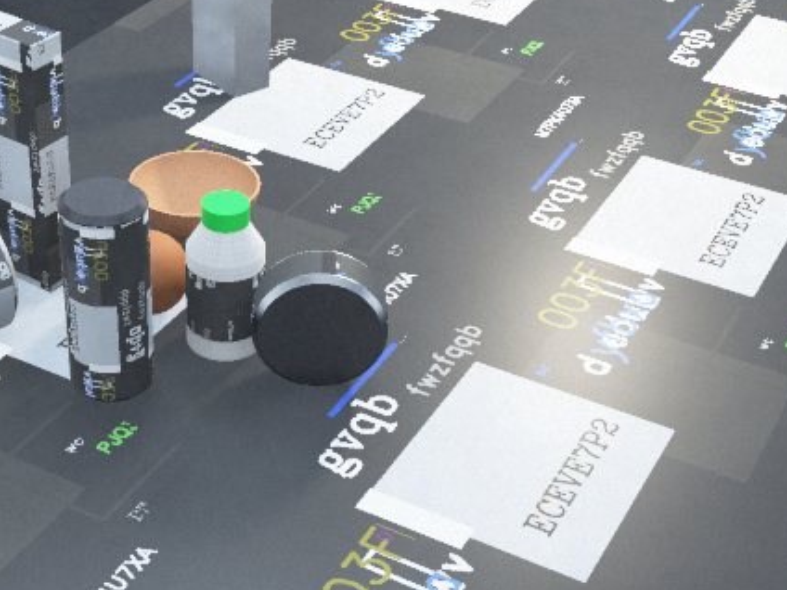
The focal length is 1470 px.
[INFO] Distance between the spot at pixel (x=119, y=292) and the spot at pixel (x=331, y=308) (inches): 5 inches
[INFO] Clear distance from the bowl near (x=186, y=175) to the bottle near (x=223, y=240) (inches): 3 inches
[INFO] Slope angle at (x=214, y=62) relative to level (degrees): 90 deg
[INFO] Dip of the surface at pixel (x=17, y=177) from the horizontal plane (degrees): 90 deg
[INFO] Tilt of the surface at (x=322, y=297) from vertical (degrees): 0 deg
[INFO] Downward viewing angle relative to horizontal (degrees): 34 deg
